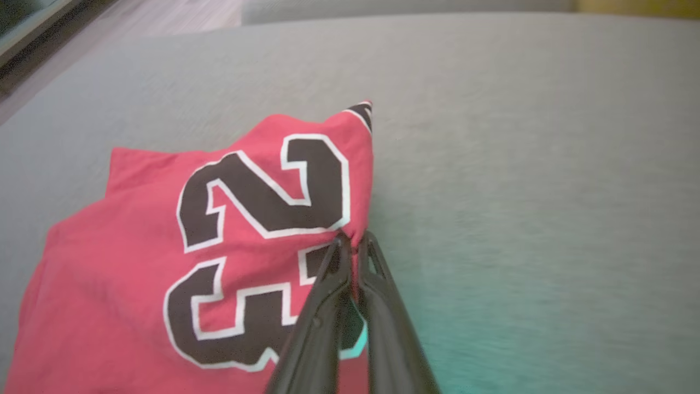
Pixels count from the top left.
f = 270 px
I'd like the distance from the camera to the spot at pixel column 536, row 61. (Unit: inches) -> 7.7 inches.
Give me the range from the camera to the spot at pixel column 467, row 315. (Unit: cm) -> 12.4 centimeters.
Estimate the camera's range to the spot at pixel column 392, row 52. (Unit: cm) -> 22.9 centimeters.
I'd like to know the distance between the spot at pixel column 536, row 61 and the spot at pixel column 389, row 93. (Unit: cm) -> 11.2 centimeters.
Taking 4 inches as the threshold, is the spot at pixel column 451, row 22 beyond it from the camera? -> Yes.
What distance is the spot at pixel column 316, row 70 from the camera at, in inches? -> 9.1 inches.
